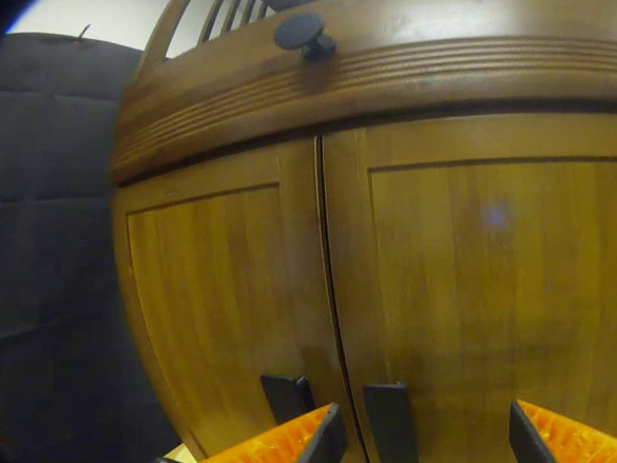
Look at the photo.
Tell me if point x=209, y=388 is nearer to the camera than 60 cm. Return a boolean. True
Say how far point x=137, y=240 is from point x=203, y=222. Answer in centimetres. 10.9 cm.
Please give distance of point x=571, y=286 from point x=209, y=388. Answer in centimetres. 35.2 cm.
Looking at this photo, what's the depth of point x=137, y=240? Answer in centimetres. 33.7 cm.
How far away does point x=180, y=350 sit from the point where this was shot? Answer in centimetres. 32.7 cm.
